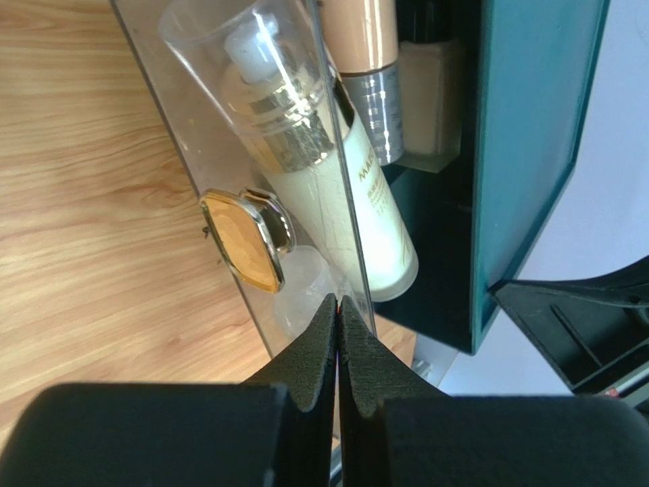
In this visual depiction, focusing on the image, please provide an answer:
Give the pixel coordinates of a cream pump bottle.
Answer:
(364, 204)

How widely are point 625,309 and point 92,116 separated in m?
0.314

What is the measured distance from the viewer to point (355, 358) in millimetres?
91

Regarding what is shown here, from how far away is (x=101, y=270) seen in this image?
23.6 centimetres

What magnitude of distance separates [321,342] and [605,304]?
0.761 feet

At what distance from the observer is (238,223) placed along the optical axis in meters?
0.143

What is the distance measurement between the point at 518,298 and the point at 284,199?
0.186 meters

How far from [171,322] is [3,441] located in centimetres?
10.0

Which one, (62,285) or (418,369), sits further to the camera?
(418,369)

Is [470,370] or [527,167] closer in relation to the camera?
[527,167]

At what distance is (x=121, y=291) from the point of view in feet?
0.816

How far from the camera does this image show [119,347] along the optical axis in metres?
0.257

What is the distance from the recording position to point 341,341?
104 millimetres

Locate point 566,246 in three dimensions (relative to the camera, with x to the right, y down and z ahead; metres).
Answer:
(0.328, 0.004, 0.580)

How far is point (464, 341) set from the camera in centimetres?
27.2

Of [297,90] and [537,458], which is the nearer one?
[537,458]

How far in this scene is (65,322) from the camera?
0.228 m

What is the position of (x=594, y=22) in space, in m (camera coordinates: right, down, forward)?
(0.194, -0.159, 0.306)
